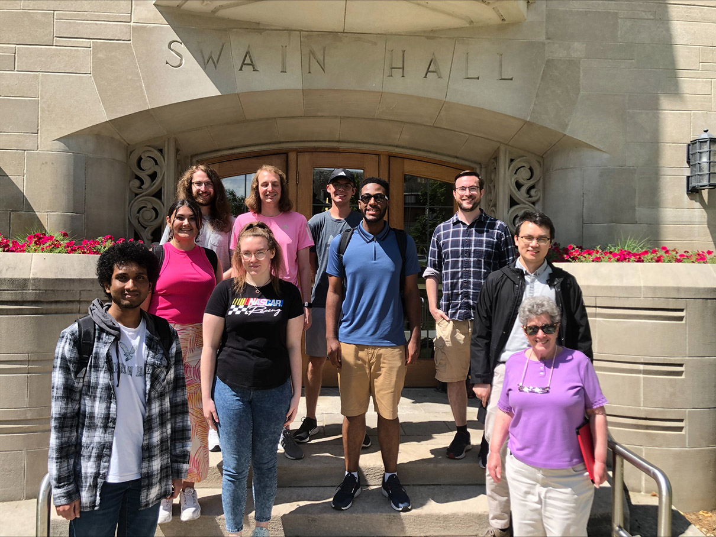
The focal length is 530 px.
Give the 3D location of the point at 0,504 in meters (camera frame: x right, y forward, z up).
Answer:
(-2.57, 3.82, -1.70)

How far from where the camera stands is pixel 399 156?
19.5ft

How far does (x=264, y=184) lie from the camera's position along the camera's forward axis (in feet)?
11.8

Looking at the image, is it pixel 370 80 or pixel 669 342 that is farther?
pixel 370 80

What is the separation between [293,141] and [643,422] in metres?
4.26

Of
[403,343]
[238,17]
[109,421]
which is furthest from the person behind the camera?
[238,17]

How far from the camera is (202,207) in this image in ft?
11.7

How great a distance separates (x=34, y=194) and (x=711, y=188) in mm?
6300

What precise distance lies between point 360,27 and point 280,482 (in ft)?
13.1

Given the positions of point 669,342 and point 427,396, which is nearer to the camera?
point 669,342

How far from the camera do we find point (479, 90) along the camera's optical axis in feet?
16.9

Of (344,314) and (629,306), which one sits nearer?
(344,314)

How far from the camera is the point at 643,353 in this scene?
412 cm

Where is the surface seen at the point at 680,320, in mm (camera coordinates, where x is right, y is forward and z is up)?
(2482, 4098, -403)

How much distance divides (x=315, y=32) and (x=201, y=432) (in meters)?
3.76

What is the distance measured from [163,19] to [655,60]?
4719mm

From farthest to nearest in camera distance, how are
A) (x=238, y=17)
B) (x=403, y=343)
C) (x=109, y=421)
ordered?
(x=238, y=17)
(x=403, y=343)
(x=109, y=421)

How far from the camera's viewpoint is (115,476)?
2105 mm

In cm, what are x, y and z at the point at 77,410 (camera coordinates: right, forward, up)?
(-110, 209, -56)

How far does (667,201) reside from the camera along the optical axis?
205 inches

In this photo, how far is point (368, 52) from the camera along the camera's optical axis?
5.10m

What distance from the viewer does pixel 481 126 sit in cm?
546

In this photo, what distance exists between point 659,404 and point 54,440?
4072 mm
